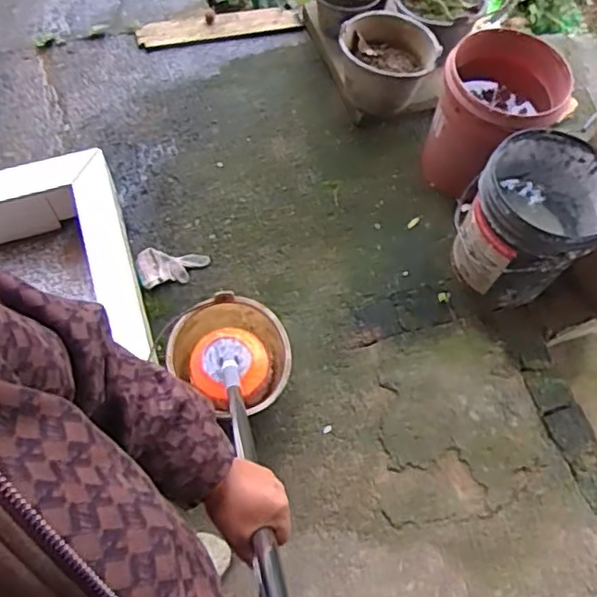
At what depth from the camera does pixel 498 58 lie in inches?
64.27

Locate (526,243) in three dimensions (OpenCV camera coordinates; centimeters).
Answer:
(51.1, -12.4, 136.0)

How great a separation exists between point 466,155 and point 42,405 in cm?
151.8

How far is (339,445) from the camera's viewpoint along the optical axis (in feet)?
4.732

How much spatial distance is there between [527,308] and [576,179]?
0.365 m

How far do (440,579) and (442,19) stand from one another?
158.5 cm

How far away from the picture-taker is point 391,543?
4.472 feet

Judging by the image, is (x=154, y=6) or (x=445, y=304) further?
(x=154, y=6)

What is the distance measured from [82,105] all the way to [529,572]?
1.759 metres

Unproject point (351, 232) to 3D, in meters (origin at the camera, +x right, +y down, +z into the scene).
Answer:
(0.152, -0.188, 1.724)

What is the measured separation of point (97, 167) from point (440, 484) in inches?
44.93

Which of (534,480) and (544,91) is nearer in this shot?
(534,480)

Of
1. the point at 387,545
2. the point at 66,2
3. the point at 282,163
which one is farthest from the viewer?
the point at 66,2

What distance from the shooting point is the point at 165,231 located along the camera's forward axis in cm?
165.8

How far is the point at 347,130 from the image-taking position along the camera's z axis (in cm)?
188.2

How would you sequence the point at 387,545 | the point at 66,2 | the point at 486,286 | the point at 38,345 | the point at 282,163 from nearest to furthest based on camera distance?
the point at 38,345 < the point at 387,545 < the point at 486,286 < the point at 282,163 < the point at 66,2

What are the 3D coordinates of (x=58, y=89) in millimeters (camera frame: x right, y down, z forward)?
(-741, -645, 1875)

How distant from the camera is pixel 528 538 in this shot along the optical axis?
1.400m

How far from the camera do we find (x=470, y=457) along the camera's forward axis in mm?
1465

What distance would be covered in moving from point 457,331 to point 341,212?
1.548 feet

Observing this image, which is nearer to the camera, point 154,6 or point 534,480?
point 534,480

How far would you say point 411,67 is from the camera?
5.990ft

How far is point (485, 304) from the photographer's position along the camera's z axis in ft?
5.346
